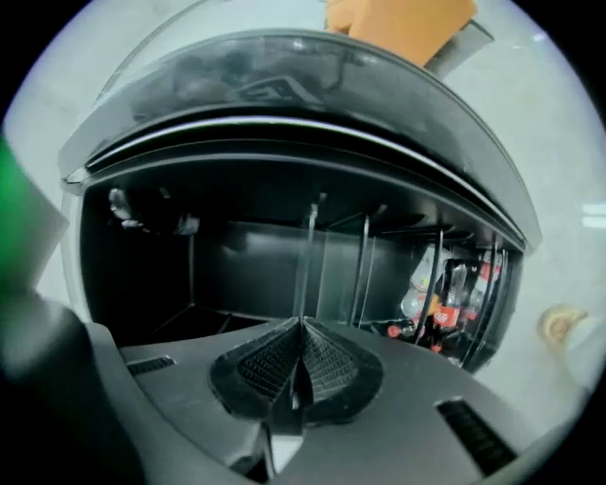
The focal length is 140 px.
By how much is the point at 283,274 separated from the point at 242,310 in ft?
0.55

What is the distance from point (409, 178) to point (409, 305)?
1.224 ft

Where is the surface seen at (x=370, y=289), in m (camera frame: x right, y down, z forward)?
(0.201, 0.137, 0.393)

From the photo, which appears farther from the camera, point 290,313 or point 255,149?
point 290,313

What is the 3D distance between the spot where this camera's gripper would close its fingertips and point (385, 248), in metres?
0.38

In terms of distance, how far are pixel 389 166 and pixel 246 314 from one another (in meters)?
0.46

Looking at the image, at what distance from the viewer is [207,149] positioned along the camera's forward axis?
95mm

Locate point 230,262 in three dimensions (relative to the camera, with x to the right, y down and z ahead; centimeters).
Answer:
(-20.2, 5.4, 37.2)

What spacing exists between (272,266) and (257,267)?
1.66 inches

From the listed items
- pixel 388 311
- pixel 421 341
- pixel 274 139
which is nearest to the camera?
pixel 274 139

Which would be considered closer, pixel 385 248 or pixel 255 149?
pixel 255 149

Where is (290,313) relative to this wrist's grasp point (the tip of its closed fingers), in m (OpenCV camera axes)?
(-0.030, 0.148, 0.283)

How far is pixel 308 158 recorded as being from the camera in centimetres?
10.1

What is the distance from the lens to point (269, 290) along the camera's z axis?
38.2 centimetres

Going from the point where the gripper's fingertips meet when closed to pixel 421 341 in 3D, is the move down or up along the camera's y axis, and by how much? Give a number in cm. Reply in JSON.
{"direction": "down", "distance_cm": 20.5}

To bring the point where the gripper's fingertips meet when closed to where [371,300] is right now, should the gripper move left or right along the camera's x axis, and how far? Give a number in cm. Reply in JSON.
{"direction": "right", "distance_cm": 21.5}

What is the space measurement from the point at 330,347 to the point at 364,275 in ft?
1.18

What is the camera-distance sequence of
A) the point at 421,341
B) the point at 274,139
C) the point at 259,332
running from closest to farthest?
the point at 259,332 → the point at 274,139 → the point at 421,341

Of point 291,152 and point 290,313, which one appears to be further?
point 290,313

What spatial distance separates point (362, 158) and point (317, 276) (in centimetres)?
33.7

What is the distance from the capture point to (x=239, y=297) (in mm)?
377

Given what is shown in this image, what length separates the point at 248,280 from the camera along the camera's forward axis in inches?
14.85

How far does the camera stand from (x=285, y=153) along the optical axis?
0.326 ft

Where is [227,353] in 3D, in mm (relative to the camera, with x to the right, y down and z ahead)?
(-34, 49, 50)

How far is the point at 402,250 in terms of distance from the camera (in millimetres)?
388

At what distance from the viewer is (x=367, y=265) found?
38.9 centimetres

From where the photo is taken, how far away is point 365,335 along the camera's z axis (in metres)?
0.07
